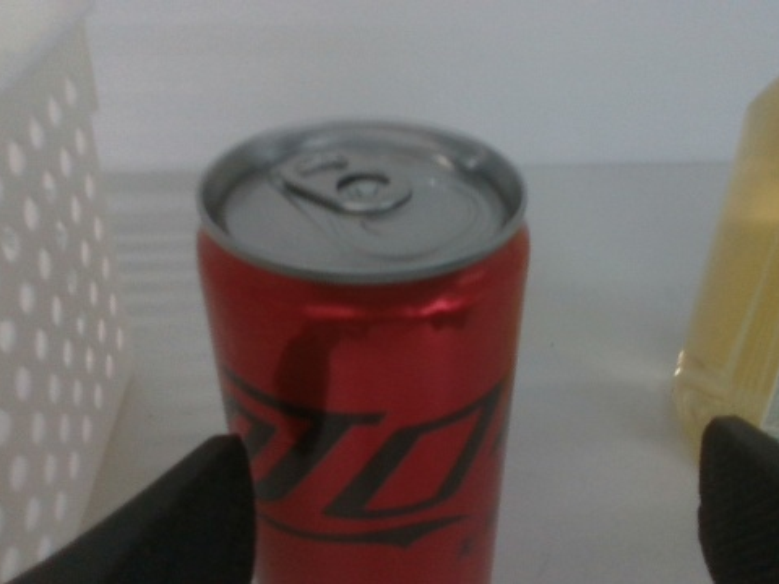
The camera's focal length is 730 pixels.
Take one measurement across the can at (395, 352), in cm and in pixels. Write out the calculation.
Physical size ≈ 5.5 cm
Edges: (216, 352), (516, 352)
Apparent size = 516 − 216 = 300 px
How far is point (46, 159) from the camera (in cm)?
19.6
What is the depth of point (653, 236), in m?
0.41
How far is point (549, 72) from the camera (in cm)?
43.1
